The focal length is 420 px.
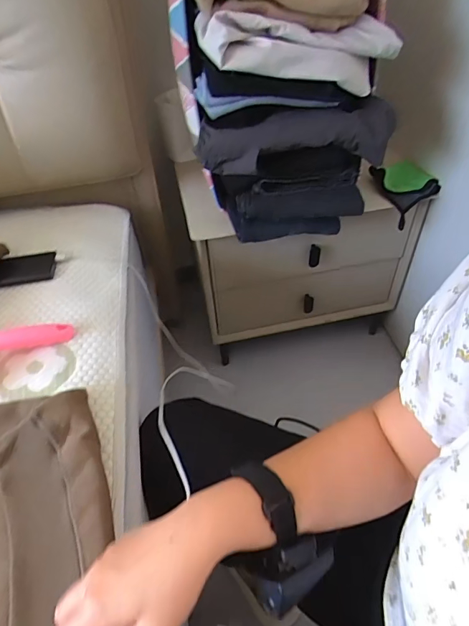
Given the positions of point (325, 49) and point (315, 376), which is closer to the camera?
point (325, 49)

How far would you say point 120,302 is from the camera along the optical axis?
2.147 ft

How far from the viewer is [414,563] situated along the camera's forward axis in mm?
264

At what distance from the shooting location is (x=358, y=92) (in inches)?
23.42

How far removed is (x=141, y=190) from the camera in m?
0.881

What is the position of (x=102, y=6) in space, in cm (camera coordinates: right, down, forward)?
(-21.4, -49.9, 68.6)

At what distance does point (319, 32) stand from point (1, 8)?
1.811 feet

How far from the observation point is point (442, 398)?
28.1 centimetres

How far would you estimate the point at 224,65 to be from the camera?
0.552 metres

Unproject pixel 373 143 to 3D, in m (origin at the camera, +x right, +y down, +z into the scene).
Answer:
(0.212, -0.257, 0.640)

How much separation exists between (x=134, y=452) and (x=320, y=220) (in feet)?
1.611

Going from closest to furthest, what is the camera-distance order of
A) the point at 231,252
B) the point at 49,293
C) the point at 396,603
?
the point at 396,603 < the point at 49,293 < the point at 231,252

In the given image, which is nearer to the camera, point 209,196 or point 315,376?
point 209,196

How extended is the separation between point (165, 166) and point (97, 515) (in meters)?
0.813

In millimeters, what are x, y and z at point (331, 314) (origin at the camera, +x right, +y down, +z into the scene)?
(243, 4, 1053)

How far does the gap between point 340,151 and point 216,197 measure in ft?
0.780

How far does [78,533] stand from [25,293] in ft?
1.311

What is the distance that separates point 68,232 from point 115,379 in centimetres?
33.4

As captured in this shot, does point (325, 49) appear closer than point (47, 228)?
Yes

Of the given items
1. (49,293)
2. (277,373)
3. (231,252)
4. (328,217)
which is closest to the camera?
(49,293)

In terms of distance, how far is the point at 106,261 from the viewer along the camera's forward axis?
0.717 metres

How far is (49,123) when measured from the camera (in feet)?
2.300

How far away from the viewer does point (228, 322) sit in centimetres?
100.7
